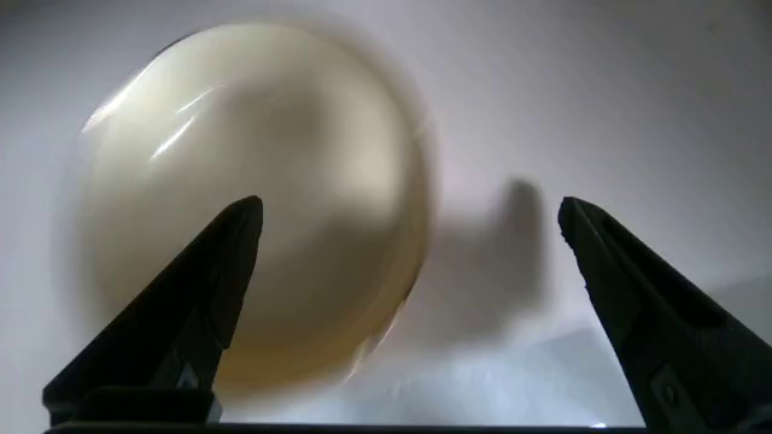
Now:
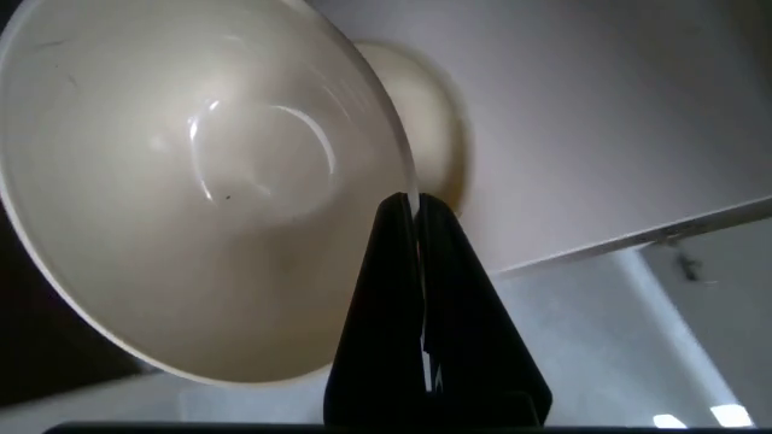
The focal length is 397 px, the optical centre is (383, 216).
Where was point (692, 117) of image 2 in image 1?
[719, 145]
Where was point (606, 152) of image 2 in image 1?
[609, 190]
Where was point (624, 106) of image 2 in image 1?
[629, 128]
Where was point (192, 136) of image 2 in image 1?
out of view
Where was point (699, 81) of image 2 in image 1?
[723, 97]
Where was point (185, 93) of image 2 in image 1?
out of view
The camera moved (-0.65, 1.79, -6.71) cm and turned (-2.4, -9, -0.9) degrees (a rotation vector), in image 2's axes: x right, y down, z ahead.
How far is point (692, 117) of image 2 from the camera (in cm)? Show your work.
Match in image 1: (719, 145)
Lens distortion: small
With the camera's turn undone = (719, 145) rotated by (2.4, 9, 0.9) degrees = (849, 121)
Parallax in x = 849 - 692 = 157 px
Pixels from centre = 849 - 383 = 466 px
Depth = (focal length * move right - pixels from centre * move ahead) / parallax = (397 * (-0.65) - 466 * (-6.71)) / 157 = (-258.05 - (-3126.86)) / 157 = 2868.81 / 157 = 18.3 cm
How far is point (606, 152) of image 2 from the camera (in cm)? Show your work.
Match in image 1: (609, 190)
Lens distortion: small
With the camera's turn undone = (609, 190) rotated by (2.4, 9, 0.9) degrees = (702, 174)
Parallax in x = 702 - 606 = 96 px
Pixels from centre = 702 - 383 = 319 px
Depth = (focal length * move right - pixels from centre * move ahead) / parallax = (397 * (-0.65) - 319 * (-6.71)) / 96 = (-258.05 - (-2140.49)) / 96 = 1882.44 / 96 = 19.6 cm
